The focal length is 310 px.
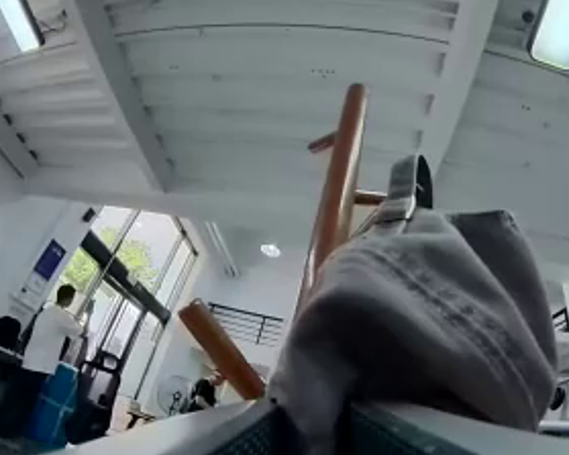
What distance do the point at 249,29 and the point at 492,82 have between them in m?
1.28

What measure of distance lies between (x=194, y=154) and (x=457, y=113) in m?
1.83

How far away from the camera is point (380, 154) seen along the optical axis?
1.89 metres

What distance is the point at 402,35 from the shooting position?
1.29 metres

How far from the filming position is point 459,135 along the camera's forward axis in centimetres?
163.2

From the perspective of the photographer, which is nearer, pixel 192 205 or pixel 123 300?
pixel 192 205

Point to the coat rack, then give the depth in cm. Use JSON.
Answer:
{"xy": [335, 182], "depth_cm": 29.6}

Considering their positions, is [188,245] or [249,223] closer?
[249,223]

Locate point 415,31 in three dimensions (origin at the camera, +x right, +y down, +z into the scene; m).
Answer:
(0.599, -0.941, 1.260)

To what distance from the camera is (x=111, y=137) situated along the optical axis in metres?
2.42

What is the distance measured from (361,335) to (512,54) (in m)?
1.76

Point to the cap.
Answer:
[431,321]

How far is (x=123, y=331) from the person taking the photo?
5406 mm

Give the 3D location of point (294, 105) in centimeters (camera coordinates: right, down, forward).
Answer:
(5.4, -73.1, 178.0)

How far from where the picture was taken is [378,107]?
1.64m

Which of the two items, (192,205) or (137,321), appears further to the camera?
(137,321)

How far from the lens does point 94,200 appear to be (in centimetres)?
274.2

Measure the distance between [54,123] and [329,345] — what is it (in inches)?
129.35

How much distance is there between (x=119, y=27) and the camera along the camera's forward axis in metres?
1.58
